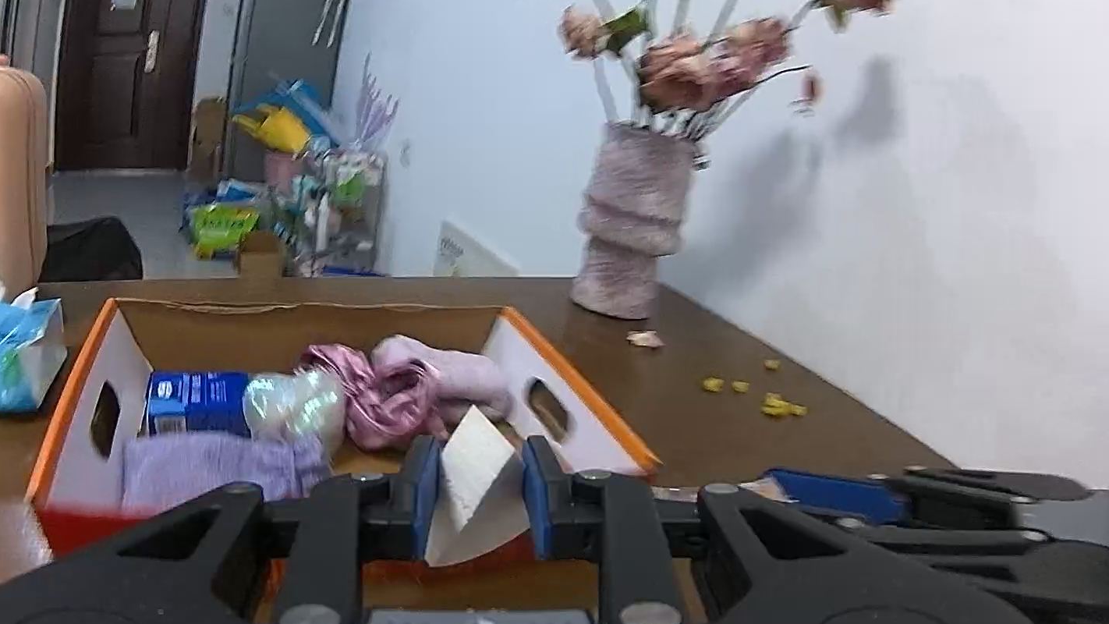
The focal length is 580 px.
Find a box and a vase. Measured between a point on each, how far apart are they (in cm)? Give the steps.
Box: at (136, 337), depth ≈ 38.8 cm
Vase: at (630, 221), depth ≈ 67.2 cm
Difference across the image ≈ 45.7 cm
Depth difference = 67.2 − 38.8 = 28.4 cm
Distance = √(difference across the image² + depth difference²) = √(45.7² + 28.4²) = 53.8 cm
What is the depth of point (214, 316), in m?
0.41
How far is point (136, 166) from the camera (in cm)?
393.0
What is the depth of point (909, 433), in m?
0.56
